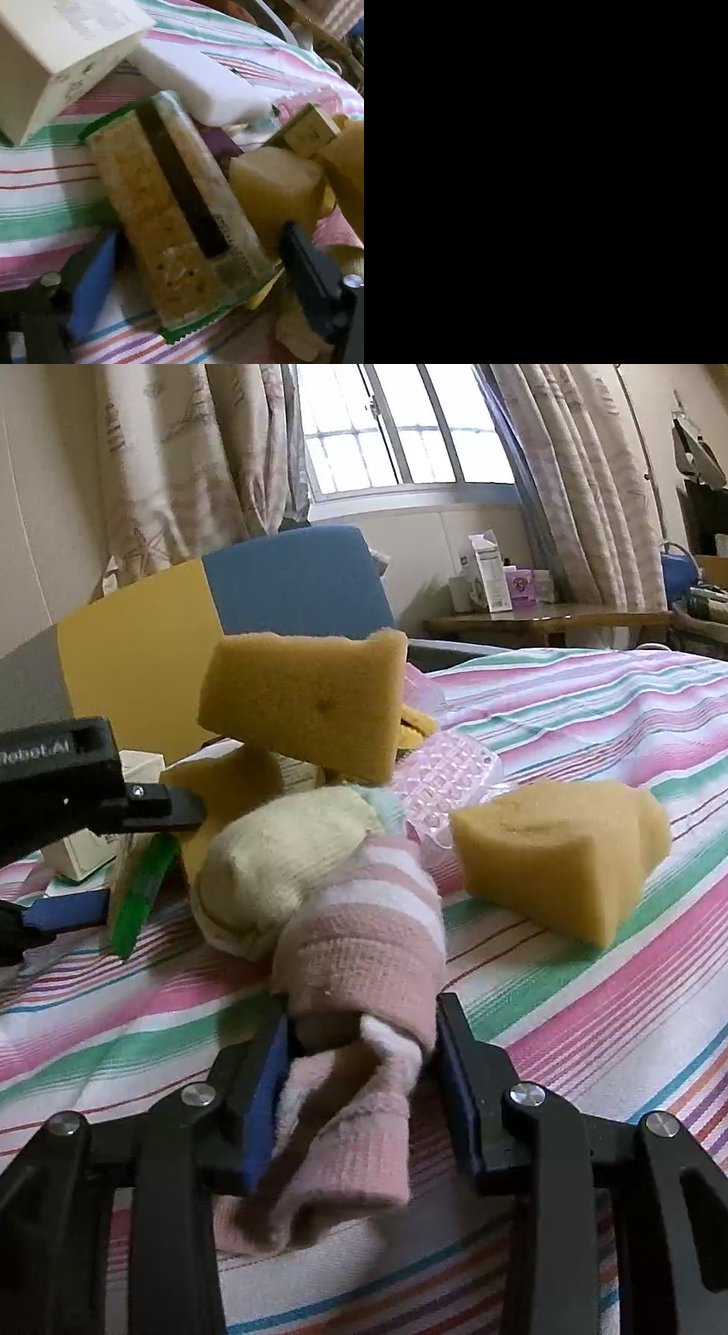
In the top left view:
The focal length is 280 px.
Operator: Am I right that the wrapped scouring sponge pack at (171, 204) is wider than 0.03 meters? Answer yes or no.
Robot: Yes
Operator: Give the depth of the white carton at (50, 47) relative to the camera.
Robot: 0.09 meters
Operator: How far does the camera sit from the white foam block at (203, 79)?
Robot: 0.14 meters
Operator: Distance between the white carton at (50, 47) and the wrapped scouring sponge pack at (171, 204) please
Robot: 0.08 meters
